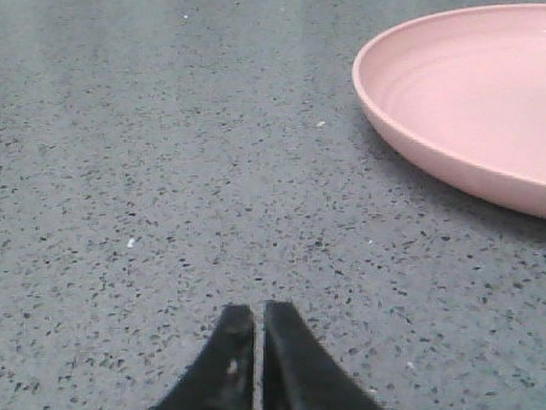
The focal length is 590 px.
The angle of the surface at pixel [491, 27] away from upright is 40°.
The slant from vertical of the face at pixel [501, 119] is 88°.
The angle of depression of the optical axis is 34°.
